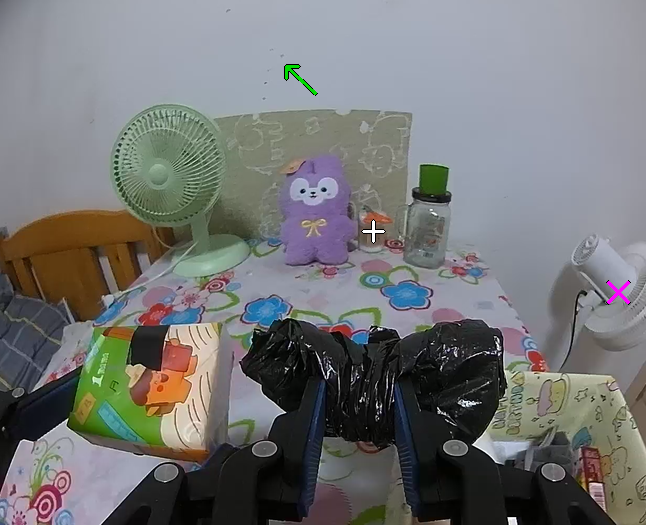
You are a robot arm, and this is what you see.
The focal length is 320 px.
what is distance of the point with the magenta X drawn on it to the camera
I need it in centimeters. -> Around 49.1 centimetres
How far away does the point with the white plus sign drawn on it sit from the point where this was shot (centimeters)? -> Around 62.8 centimetres
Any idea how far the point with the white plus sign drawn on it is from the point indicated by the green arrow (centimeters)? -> Around 39.3 centimetres
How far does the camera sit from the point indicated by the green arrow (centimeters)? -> Around 58.0 centimetres
